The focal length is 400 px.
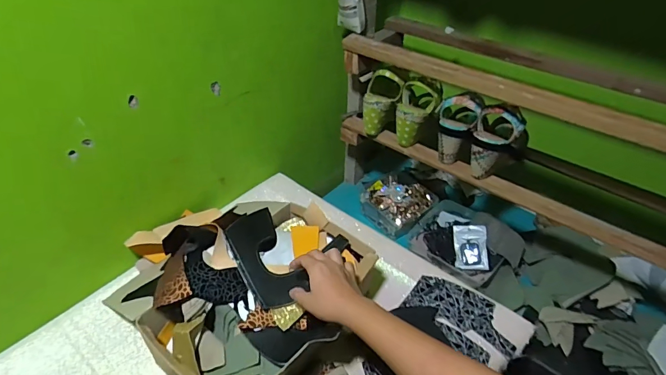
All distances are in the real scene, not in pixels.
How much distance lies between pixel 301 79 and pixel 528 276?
675mm

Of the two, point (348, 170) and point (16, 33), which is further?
point (348, 170)

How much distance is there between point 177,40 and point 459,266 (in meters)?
0.70

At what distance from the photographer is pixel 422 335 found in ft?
1.38

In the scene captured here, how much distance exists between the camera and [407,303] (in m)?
0.70

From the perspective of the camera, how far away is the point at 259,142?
0.87 meters

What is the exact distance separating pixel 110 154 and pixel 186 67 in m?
0.18

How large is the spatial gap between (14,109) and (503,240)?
928mm

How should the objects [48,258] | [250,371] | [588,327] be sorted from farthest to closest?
[588,327] > [48,258] > [250,371]

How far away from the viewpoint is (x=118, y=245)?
27.88 inches

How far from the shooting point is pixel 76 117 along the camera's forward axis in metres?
0.56

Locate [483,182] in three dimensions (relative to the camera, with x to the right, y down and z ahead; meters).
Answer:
(0.294, -0.010, 0.770)

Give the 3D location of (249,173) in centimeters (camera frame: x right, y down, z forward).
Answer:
(-18.8, -3.1, 88.7)

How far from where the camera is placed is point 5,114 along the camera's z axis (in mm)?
498

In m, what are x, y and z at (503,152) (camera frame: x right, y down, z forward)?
(0.339, -0.070, 0.786)

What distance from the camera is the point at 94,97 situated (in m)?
0.56

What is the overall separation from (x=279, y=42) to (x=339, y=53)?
0.531 feet

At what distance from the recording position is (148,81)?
0.61 metres

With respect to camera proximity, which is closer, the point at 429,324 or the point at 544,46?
the point at 429,324

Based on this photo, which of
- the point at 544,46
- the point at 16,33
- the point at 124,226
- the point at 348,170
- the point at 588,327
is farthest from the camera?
the point at 348,170

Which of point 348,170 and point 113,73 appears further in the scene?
point 348,170

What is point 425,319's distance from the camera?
67.1 centimetres

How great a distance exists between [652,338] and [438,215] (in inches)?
18.80
